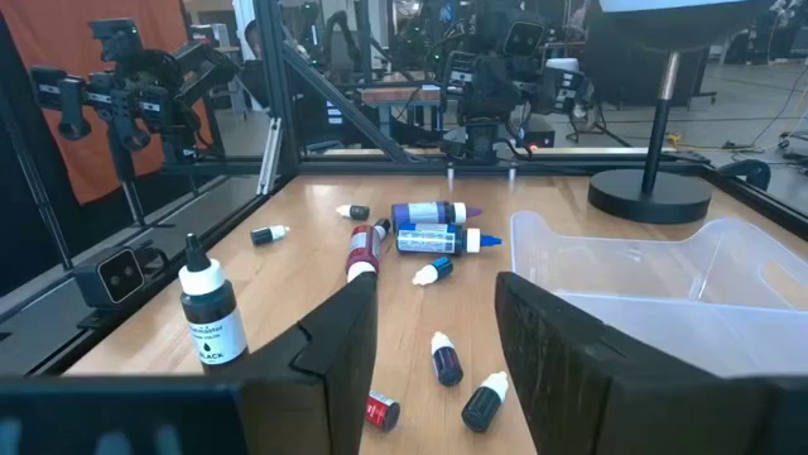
- If the image is given a quarter turn clockwise, would the tiny bottle at pixel 486,400 end up below or above the small dark bottle at pixel 208,297?
- below
- Cropping slivers off the image's lower edge, which object is lost sooner, the tiny bottle at pixel 486,400 or the small dark bottle at pixel 208,297?
- the tiny bottle
- In standard image coordinates, where y grows downward, which of the small dark bottle at pixel 208,297 or the tiny bottle at pixel 486,400 has the smaller y value?
- the small dark bottle
- Would pushing the small dark bottle at pixel 208,297 away from the tiny bottle at pixel 486,400 send it rightward in this image?
- no
